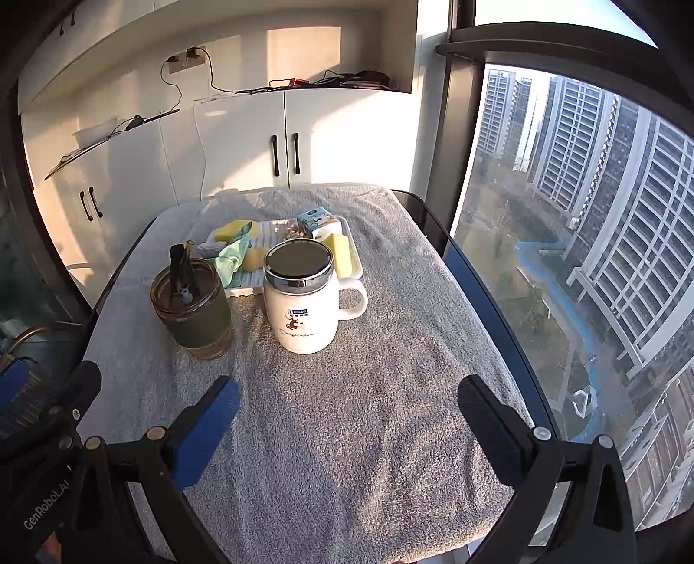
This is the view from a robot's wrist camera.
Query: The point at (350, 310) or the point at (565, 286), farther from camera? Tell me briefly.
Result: The point at (565, 286) is deeper.
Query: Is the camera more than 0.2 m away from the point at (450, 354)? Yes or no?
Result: yes
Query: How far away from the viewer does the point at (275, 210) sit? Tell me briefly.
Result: Roughly 0.591 m.
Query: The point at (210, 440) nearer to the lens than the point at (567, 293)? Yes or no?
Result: yes
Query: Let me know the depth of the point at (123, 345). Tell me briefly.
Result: 0.309 m.
